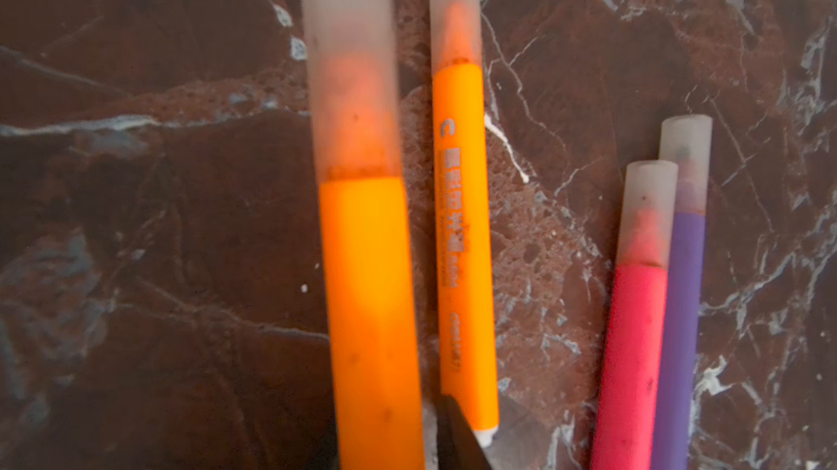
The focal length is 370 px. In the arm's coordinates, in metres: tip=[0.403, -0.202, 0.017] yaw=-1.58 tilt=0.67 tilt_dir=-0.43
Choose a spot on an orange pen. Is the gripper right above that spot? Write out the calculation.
Orange pen: pixel (458, 104)
Going straight down, the gripper lands at: (384, 408)
Gap right in the picture ~ 0.017 m
Gap up in the picture ~ 0.079 m
Picture right, in the arm's axes = (cos(yaw), sin(yaw)) = (cos(-1.58), sin(-1.58)) = (-0.009, -1.000)
Picture up, in the arm's axes = (-sin(yaw), cos(yaw)) = (1.000, -0.009)
Move = gap right * picture right + gap up * picture up = 0.017 * (-0.009, -1.000) + 0.079 * (1.000, -0.009) = (0.079, -0.018) m
Goal = tip + move = (0.403, -0.202) + (0.079, -0.018) = (0.482, -0.220) m
Length of the move = sqrt(0.079**2 + (-0.018)**2) = 0.081 m
Lined up (within 0.02 m)? 0.081 >= 0.02, so no
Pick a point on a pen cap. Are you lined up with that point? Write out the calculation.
Pen cap: pixel (685, 131)
Going straight down, the gripper lands at: (384, 408)
Gap right in the picture ~ 0.113 m
Gap up in the picture ~ 0.083 m
Picture right, in the arm's axes = (cos(yaw), sin(yaw)) = (cos(-1.58), sin(-1.58)) = (-0.009, -1.000)
Picture up, in the arm's axes = (-sin(yaw), cos(yaw)) = (1.000, -0.009)
Move = gap right * picture right + gap up * picture up = 0.113 * (-0.009, -1.000) + 0.083 * (1.000, -0.009) = (0.082, -0.114) m
Goal = tip + move = (0.403, -0.202) + (0.082, -0.114) = (0.485, -0.316) m
Length of the move = sqrt(0.082**2 + (-0.114)**2) = 0.140 m
Lined up (within 0.02 m)? 0.140 >= 0.02, so no
